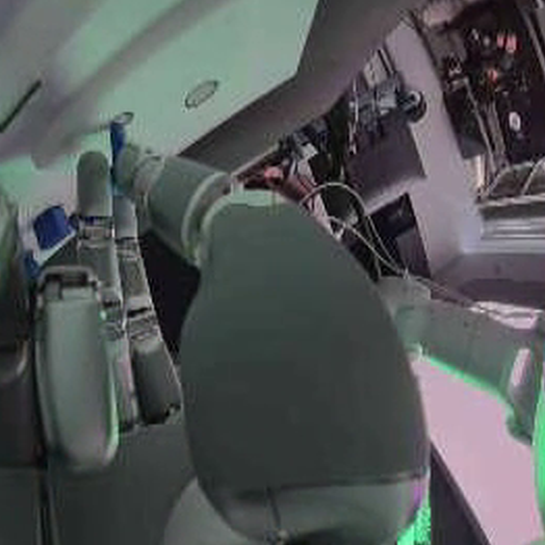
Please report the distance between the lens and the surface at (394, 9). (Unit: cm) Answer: 21.8
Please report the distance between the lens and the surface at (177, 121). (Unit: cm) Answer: 16.5
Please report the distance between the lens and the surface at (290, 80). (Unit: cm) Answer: 25.6
